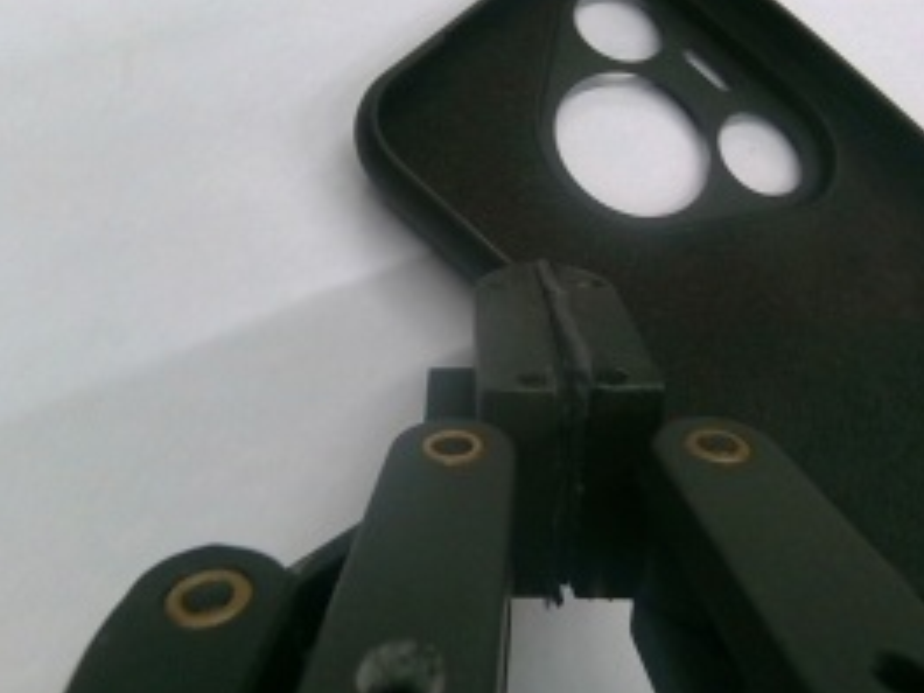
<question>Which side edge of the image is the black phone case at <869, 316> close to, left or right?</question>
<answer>right</answer>
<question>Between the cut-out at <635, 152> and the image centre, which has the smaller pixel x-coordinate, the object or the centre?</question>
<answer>the centre</answer>
